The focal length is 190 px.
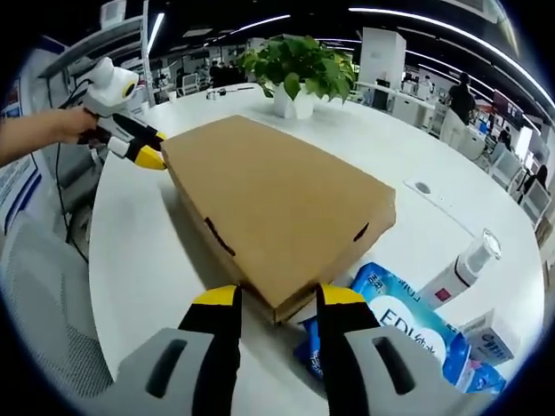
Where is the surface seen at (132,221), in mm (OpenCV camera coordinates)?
(-244, 24, 245)

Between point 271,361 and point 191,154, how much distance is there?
0.24 m

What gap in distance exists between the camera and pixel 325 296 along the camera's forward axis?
3.61 inches

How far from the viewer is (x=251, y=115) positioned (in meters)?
0.60

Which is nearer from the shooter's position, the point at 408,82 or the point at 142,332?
the point at 142,332

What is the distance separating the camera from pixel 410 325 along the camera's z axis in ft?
0.35

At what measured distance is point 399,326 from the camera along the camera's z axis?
0.11 metres

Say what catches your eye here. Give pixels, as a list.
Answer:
- white bottle [464,266]

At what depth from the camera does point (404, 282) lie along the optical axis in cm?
14.2

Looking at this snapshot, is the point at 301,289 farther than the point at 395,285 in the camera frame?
No

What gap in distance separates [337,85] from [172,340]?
59.2cm

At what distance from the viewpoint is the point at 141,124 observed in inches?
8.88

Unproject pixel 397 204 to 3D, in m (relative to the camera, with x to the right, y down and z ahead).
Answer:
(0.205, -0.006, 0.275)

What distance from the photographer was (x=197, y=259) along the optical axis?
20.6 centimetres

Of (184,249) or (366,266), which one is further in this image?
(184,249)

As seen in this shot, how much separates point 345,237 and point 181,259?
190mm

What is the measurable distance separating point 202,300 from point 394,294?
16.0 cm

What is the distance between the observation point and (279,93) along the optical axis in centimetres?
51.2
